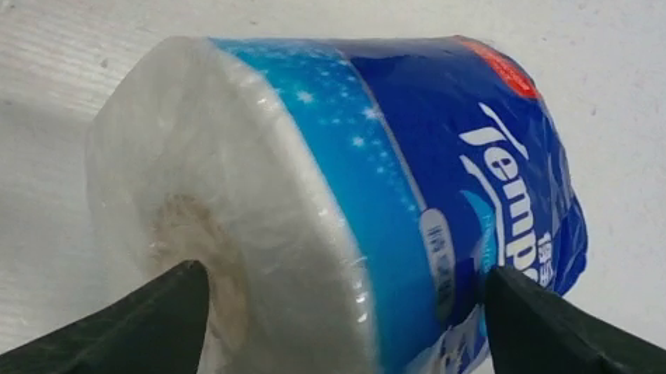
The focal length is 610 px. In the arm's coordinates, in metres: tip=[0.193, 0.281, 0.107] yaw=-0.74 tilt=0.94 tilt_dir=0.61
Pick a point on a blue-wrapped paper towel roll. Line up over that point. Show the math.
Blue-wrapped paper towel roll: pixel (342, 167)
Where the gripper would land: (345, 275)
Gap right in the picture ≈ -0.008 m
Gap up in the picture ≈ 0.024 m
Picture right, in the arm's axes = (cos(yaw), sin(yaw)) = (cos(-0.74), sin(-0.74)) = (0.738, -0.674)
Picture up, in the arm's axes = (-sin(yaw), cos(yaw)) = (0.674, 0.738)
Move = gap right × picture right + gap up × picture up = -0.008 × (0.738, -0.674) + 0.024 × (0.674, 0.738) = (0.010, 0.023) m
New position = tip + move = (0.193, 0.281) + (0.010, 0.023) = (0.203, 0.304) m
Length of the move = √(0.010² + 0.023²) = 0.025 m
Lined up already (within 0.02 m)? 0.025 ≥ 0.02, so no
